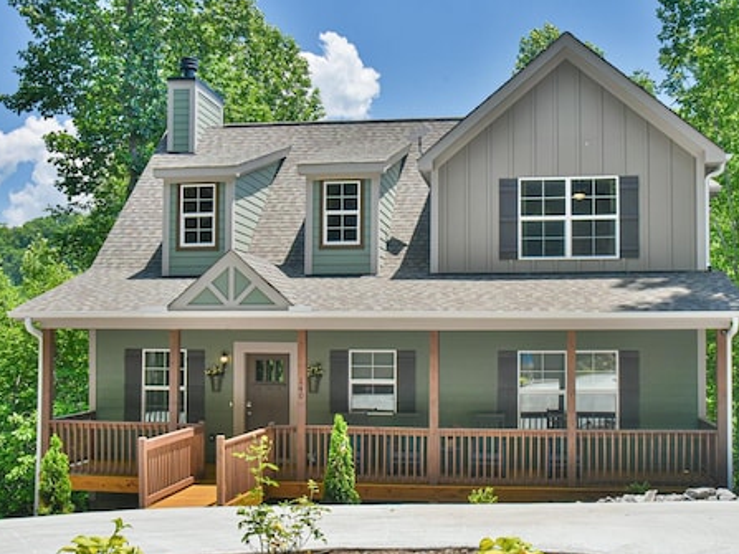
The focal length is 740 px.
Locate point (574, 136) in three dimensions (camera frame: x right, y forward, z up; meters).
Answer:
(3.64, 13.11, 2.49)

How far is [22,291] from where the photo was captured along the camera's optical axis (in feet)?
90.1

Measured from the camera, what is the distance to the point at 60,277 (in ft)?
77.5

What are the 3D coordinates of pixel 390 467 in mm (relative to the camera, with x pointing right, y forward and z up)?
(340, 11605, -2975)

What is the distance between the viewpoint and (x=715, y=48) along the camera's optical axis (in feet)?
66.5

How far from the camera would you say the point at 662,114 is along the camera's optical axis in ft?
41.2

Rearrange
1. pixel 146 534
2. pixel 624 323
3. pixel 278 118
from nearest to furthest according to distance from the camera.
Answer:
pixel 146 534
pixel 624 323
pixel 278 118

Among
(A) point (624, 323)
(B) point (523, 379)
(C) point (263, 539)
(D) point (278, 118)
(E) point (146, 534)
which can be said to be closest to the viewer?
(C) point (263, 539)

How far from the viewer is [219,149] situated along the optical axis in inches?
660

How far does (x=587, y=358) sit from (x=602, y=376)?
1.32 feet

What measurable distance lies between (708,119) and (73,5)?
19263 mm

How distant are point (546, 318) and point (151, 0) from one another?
60.3 feet

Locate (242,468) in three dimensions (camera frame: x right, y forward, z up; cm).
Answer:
(-190, 1121, -287)

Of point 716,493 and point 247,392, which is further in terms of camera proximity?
point 247,392

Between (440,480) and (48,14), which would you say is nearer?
(440,480)

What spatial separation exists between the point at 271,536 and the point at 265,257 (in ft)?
28.6

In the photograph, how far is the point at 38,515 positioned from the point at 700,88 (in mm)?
19092

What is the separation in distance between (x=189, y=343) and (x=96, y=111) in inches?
476

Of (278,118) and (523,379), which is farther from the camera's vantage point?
(278,118)

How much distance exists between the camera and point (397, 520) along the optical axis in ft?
29.7

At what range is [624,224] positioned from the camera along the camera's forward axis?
12.9 meters

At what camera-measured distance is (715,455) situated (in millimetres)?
10832

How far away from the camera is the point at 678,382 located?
1255 centimetres
